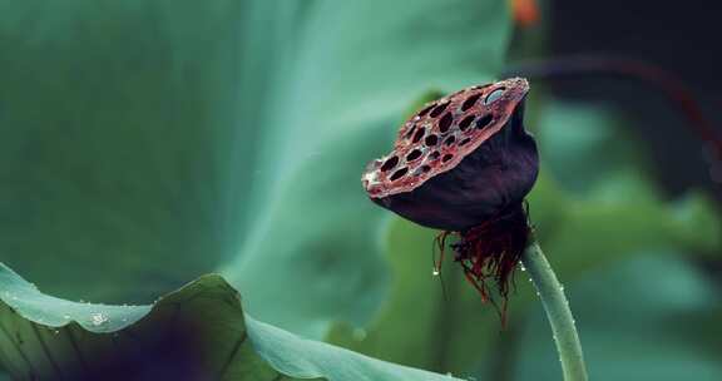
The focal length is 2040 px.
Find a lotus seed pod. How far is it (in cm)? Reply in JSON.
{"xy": [459, 159], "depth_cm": 99.7}
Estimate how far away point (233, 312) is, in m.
1.047
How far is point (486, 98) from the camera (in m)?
1.024
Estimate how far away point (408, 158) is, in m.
1.026
